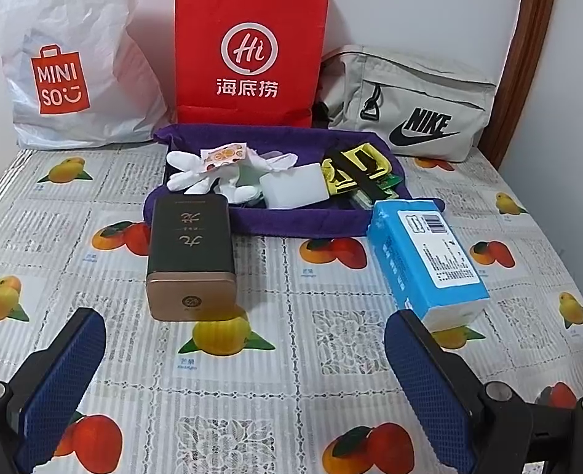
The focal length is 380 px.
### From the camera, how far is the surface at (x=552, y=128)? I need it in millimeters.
Roughly 653 mm.

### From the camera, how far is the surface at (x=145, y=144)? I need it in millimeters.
Roughly 558 mm.

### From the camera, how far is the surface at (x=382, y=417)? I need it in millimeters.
Roughly 310 mm.

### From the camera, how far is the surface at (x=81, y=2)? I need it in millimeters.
Roughly 358 mm.

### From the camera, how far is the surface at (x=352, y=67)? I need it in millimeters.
Roughly 578 mm.

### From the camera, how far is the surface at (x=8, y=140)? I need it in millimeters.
Roughly 636 mm.

